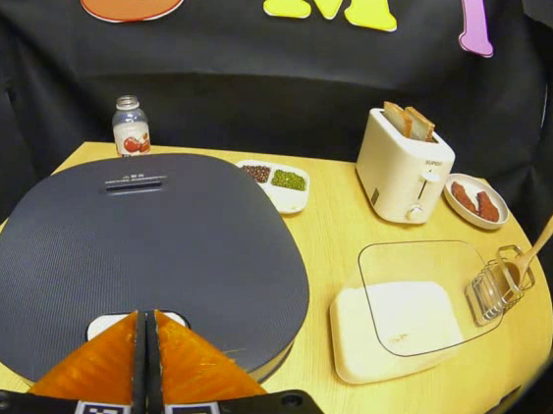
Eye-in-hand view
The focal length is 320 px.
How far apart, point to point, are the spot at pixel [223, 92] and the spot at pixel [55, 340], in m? That's roughly 0.714 meters.
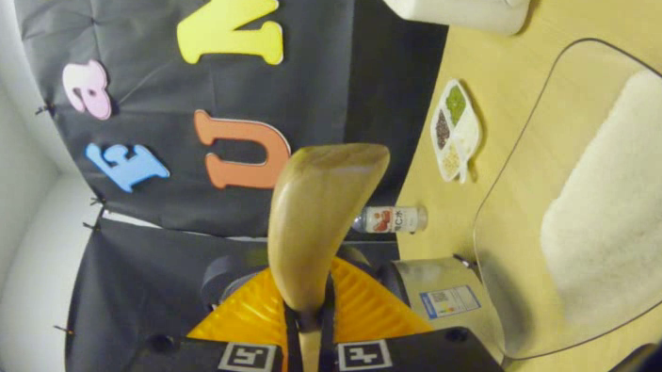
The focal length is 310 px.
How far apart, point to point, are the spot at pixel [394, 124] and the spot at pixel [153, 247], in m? That's roughly 1.044 meters.
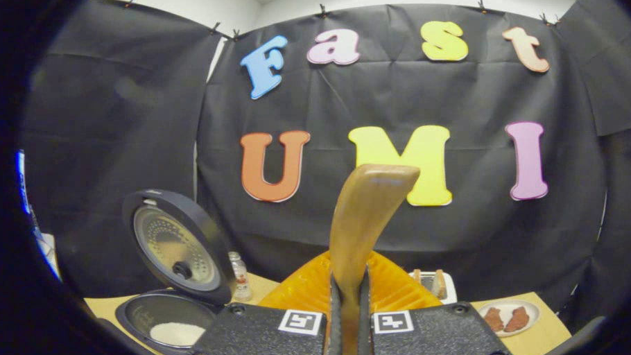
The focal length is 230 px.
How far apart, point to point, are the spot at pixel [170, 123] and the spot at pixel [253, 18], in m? That's roughly 1.703 meters.
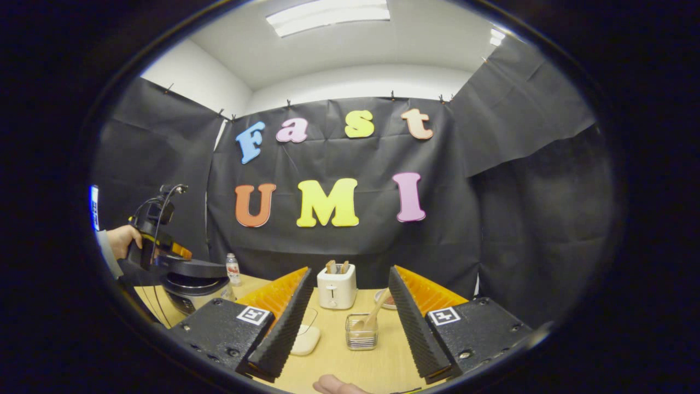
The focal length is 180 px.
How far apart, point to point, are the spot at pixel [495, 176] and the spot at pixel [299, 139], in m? That's roughly 1.188 meters.
